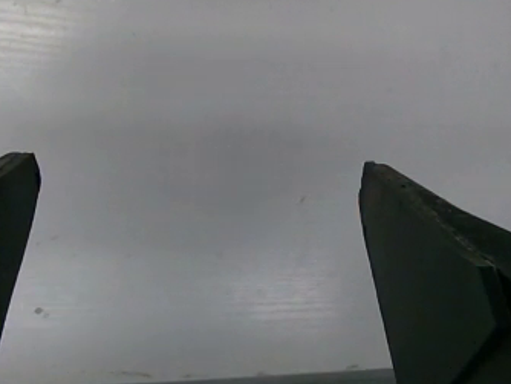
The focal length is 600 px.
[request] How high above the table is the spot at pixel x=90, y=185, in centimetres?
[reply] Its height is 0.0 cm.
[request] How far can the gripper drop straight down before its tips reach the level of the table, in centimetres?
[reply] I'd estimate 18.6 cm.
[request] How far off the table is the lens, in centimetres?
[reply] The camera is at 33.0 cm.
